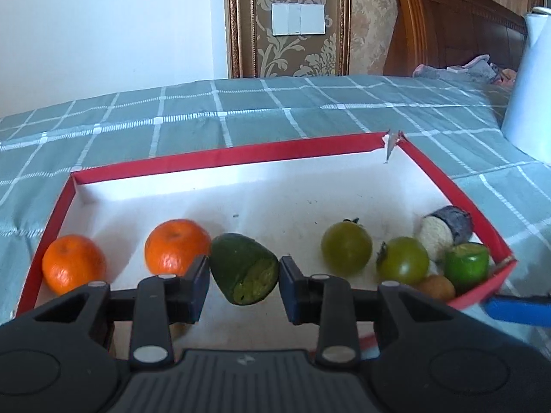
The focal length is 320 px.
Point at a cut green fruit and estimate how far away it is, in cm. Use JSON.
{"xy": [243, 266], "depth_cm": 14.0}
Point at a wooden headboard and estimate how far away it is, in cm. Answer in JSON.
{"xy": [446, 23], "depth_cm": 98.3}
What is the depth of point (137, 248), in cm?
22.7
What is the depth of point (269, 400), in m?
0.05
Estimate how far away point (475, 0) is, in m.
1.07
